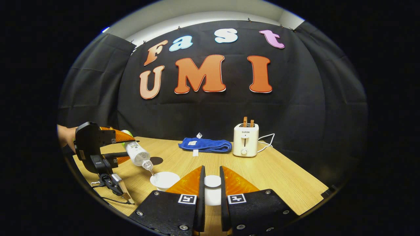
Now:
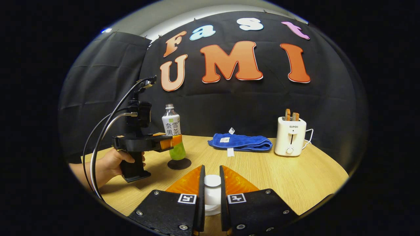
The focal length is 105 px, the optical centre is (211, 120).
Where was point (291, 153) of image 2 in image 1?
[246, 154]
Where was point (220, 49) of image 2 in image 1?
[193, 62]
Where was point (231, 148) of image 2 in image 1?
[197, 149]
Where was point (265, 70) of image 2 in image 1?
[229, 83]
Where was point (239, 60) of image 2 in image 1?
[207, 73]
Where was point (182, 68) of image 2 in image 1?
[159, 79]
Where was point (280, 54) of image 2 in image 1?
[246, 66]
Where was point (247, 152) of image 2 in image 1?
[209, 153]
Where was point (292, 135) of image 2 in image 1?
[244, 139]
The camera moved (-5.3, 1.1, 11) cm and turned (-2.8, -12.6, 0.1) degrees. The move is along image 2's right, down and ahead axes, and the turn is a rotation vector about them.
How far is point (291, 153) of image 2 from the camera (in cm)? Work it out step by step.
In image 1: (246, 154)
Lens distortion: too large to triangulate
Depth by eye: about 30.5 cm
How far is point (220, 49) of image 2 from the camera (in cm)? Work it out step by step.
In image 1: (193, 62)
Lens distortion: too large to triangulate
Depth by eye: about 53.4 cm
